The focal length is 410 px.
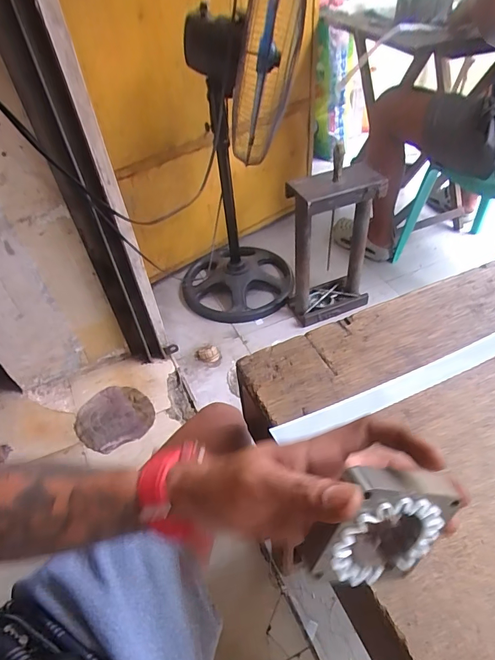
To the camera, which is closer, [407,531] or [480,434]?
[407,531]

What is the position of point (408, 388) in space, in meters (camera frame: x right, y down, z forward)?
(0.168, 0.063, 0.415)

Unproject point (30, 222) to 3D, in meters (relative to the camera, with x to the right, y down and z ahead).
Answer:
(-0.433, -0.206, 0.883)

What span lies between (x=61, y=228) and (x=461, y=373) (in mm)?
824

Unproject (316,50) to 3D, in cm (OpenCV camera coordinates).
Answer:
(27.4, -106.4, 174.7)

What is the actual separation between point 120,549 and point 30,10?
0.848 m

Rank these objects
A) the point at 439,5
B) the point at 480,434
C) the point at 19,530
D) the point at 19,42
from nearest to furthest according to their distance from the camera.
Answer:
the point at 19,530
the point at 480,434
the point at 19,42
the point at 439,5

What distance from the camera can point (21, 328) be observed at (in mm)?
1005

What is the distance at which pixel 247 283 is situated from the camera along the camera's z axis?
1568 mm

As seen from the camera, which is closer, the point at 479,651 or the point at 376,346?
the point at 479,651

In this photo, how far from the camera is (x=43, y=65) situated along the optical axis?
810 mm

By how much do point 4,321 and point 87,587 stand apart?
0.767 metres

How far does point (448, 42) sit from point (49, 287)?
1222mm

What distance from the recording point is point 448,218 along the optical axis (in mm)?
1693

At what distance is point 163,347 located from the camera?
1.162 m

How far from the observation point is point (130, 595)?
15.65 inches

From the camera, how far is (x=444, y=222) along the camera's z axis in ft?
5.810

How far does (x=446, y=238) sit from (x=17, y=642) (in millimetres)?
1858

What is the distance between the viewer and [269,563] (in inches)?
28.97

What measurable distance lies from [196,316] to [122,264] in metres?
0.555

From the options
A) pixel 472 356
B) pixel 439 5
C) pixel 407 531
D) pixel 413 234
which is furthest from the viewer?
pixel 413 234

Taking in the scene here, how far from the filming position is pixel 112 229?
923 mm
